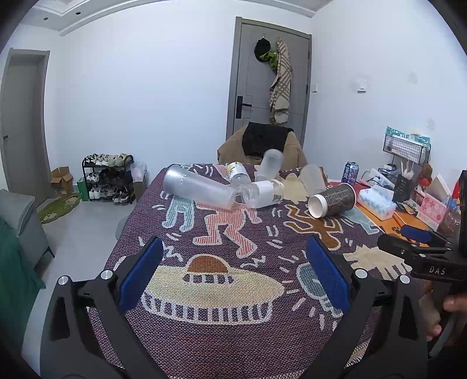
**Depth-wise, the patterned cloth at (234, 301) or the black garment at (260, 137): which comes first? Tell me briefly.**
The patterned cloth is closest.

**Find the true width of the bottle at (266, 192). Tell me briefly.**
Looks like 6.6 cm.

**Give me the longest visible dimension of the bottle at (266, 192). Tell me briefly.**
My estimate is 11.7 cm.

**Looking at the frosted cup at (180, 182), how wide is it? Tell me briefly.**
That'd be about 6.7 cm.

